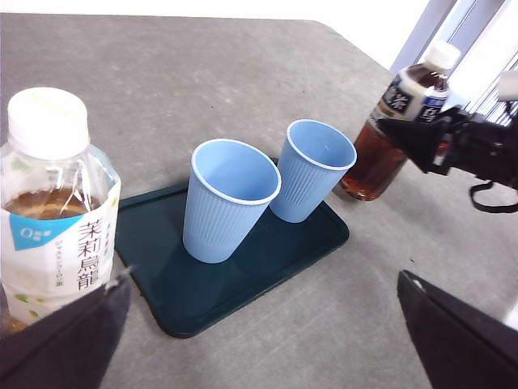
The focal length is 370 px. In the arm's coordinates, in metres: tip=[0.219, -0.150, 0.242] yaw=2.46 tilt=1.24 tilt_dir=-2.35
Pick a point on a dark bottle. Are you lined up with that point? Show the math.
Dark bottle: pixel (374, 158)
Spot straight below the gripper: below the image
Offset right in the image ≈ 0.178 m
Offset up in the image ≈ 0.316 m
Image right, in the arm's axes = (cos(yaw), sin(yaw)) = (cos(2.46), sin(2.46)) = (-0.777, 0.630)
Image up, in the arm's axes = (-sin(yaw), cos(yaw)) = (-0.630, -0.777)
Move = offset right × image right + offset up × image up = 0.178 × (-0.777, 0.630) + 0.316 × (-0.630, -0.777) = (-0.337, -0.133) m
New position = tip + move = (0.219, -0.150) + (-0.337, -0.133) = (-0.118, -0.283) m
Distance to move = √((-0.337)² + (-0.133)²) = 0.362 m
Lined up (within 0.02 m)? 0.362 ≥ 0.02, so no
